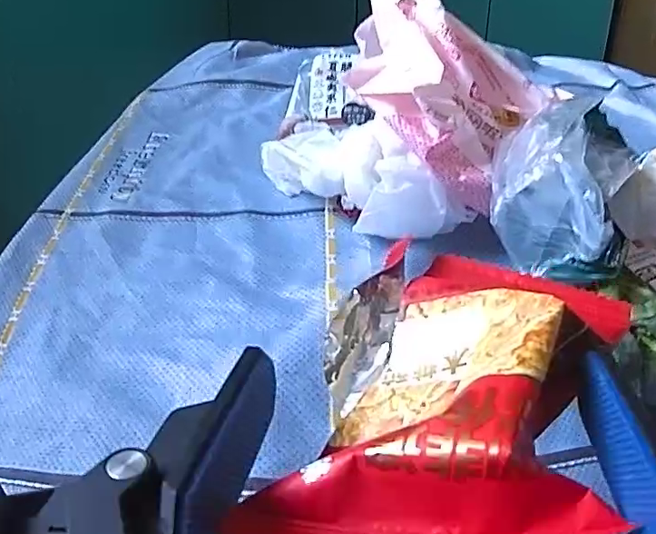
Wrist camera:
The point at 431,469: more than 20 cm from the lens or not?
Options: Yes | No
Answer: No
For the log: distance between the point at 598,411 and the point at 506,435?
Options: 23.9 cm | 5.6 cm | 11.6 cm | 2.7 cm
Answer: 2.7 cm
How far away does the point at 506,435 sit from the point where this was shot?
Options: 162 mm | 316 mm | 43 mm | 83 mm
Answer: 83 mm
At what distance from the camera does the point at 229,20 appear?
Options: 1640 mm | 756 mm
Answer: 1640 mm
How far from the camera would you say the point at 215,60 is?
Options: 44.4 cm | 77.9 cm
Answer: 44.4 cm
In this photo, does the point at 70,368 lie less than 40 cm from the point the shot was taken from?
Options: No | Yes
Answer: Yes
